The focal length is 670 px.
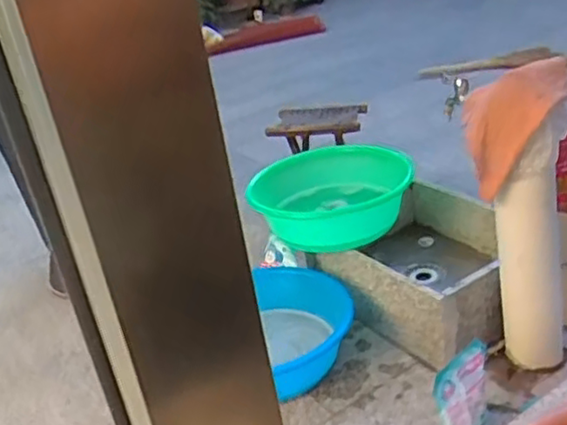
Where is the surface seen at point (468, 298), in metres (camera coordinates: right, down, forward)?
(0.364, 0.169, 1.303)

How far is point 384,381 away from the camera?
4.347 ft

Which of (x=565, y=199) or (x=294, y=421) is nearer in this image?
(x=294, y=421)

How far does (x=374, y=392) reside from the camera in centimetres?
130.1

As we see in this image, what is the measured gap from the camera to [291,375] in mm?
1341

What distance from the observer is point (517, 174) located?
1.09 m

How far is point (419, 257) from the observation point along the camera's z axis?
1648 millimetres

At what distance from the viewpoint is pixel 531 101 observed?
104.8 centimetres

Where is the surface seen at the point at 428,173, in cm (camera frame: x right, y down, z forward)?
(58.3, -15.5, 265.0)

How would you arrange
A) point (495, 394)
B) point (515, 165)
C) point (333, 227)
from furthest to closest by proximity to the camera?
point (333, 227) > point (495, 394) > point (515, 165)

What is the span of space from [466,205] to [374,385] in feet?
1.77

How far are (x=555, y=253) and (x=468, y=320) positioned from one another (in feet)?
0.75

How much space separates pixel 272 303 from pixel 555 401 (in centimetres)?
69.9

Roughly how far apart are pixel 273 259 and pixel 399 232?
1.227 ft

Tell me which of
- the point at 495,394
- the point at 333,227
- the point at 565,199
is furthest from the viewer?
the point at 565,199

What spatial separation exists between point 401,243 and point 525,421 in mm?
679

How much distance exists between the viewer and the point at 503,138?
1105 mm

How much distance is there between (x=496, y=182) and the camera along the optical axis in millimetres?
1161

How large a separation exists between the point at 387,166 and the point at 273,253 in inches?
13.76

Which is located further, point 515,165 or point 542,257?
point 542,257

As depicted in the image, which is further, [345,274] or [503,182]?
[345,274]

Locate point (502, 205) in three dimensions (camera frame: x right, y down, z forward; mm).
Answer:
(386, -13, 1157)

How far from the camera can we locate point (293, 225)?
4.732 ft
